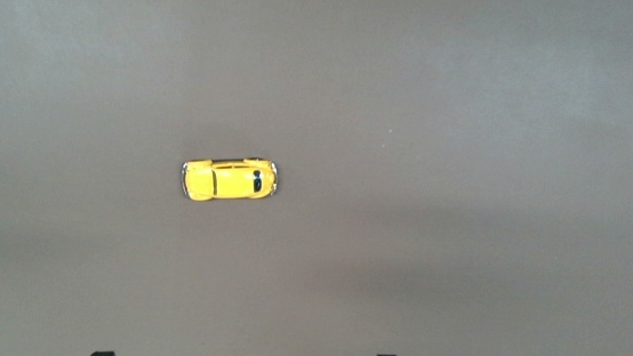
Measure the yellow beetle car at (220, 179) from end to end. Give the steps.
Physical span ≈ 11.1 cm
Endpoints: (182, 181), (276, 177)
Span in the image = √((276 - 182)² + (181 - 177)²) = 94 px
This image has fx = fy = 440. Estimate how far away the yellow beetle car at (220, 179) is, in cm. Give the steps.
Depth = focal length × physical span / span in the image = 440 × 11.1 / 94 = 52.0 cm
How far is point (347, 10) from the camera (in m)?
0.498
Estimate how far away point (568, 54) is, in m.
0.512
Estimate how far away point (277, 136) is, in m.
0.529
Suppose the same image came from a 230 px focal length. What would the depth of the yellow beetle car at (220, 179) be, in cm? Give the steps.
Depth = focal length × physical span / span in the image = 230 × 11.1 / 94 = 27.2 cm
